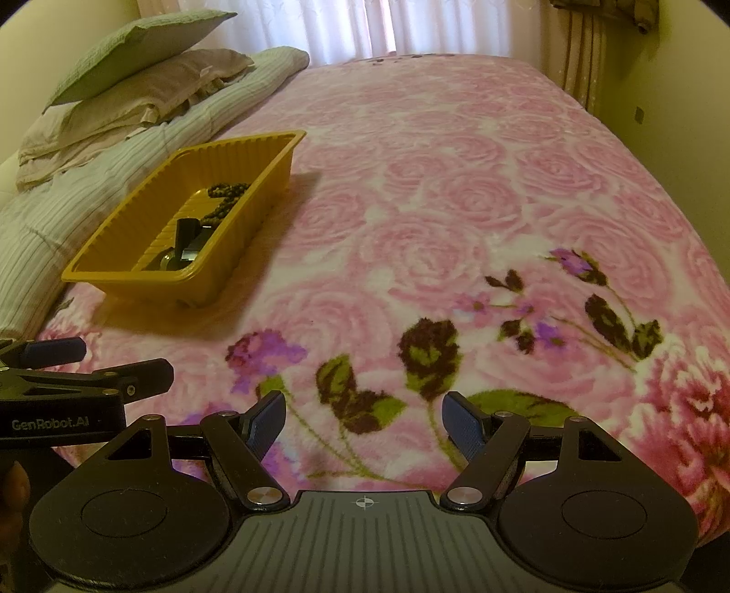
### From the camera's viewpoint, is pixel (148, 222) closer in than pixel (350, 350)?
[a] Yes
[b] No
b

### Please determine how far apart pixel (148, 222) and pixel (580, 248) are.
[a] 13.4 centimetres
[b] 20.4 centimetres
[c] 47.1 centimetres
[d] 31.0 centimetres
c

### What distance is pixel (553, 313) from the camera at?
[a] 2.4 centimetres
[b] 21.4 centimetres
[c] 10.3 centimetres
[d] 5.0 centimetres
b

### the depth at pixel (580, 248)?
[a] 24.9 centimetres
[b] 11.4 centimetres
a

